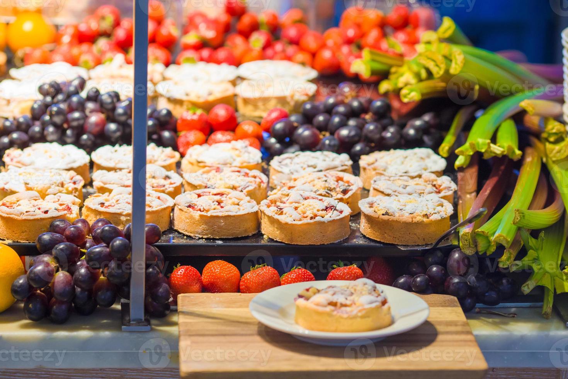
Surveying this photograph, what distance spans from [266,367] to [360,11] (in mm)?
3290

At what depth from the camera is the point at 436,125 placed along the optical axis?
3297mm

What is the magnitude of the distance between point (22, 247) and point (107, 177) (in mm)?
518

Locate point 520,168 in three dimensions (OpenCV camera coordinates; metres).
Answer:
(1.02, -0.09, 2.85)

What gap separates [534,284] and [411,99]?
134cm

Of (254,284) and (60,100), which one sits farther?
(60,100)

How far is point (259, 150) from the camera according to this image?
3311mm

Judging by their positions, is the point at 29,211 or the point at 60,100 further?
the point at 60,100

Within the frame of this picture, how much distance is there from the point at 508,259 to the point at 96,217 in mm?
1441

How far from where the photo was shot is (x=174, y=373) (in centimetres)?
203

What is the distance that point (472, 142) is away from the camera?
2.81 meters

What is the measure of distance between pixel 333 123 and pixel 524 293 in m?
1.42

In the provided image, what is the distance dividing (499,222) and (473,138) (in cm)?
69

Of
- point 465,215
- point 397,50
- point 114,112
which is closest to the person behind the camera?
point 465,215

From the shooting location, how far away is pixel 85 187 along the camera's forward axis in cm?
293

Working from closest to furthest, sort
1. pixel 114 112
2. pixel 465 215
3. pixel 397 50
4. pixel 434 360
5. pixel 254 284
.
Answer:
pixel 434 360 < pixel 254 284 < pixel 465 215 < pixel 114 112 < pixel 397 50

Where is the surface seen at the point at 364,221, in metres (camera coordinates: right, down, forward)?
(0.30, 0.12, 2.46)

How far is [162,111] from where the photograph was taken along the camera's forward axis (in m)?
3.29

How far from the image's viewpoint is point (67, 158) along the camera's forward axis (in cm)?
290

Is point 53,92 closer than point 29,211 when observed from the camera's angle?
No

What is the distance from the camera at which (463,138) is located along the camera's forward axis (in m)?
3.19

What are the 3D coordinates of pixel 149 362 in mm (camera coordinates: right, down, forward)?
(-398, 514, 1969)

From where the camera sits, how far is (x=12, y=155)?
2.94m
